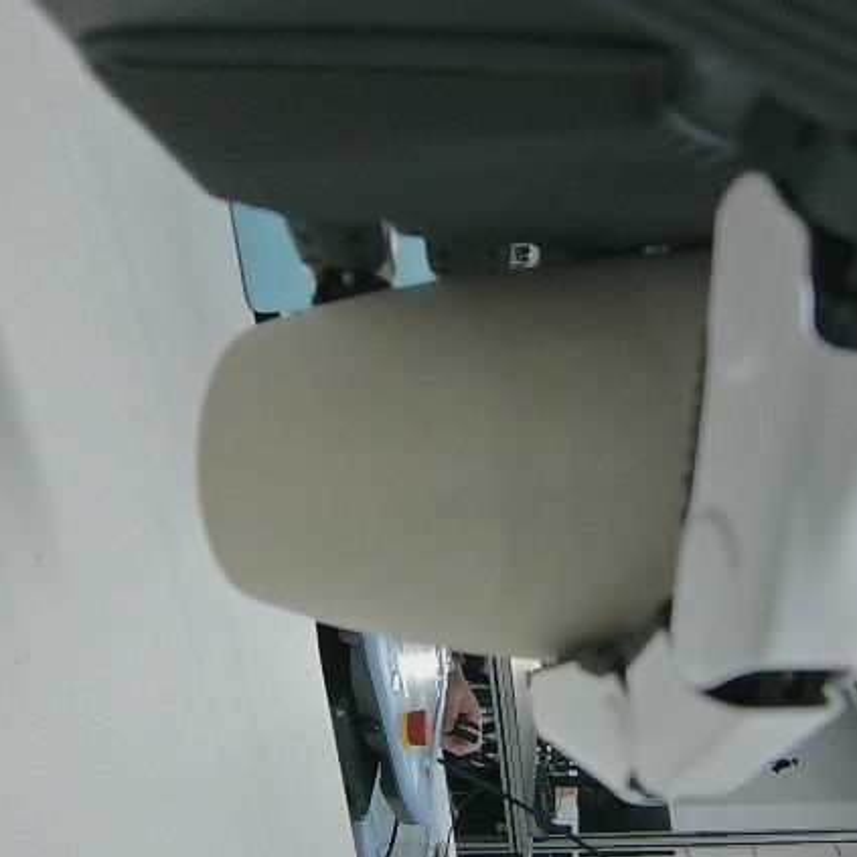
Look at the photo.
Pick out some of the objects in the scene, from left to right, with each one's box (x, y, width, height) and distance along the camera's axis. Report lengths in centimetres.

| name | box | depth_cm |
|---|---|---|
| light blue panel | [231, 203, 83, 109] | 50.6 |
| red emergency stop button | [401, 709, 31, 39] | 76.7 |

